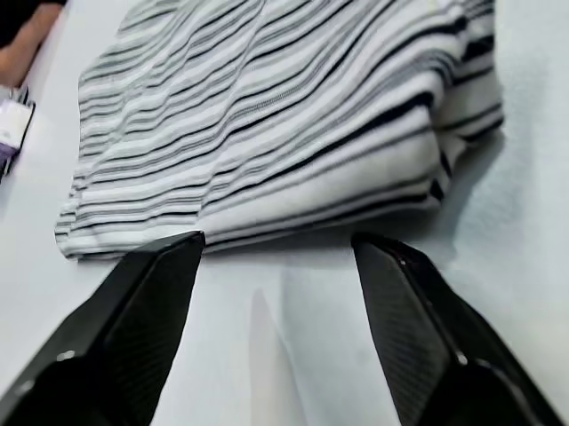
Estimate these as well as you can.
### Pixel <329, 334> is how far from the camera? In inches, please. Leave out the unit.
4.1

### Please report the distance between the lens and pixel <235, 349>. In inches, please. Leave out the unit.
4.9

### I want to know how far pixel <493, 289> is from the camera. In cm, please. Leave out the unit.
8.0

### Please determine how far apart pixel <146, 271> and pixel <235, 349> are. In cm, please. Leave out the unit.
7.9

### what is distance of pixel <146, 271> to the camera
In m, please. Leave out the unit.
0.063

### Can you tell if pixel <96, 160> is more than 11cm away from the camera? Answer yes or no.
Yes

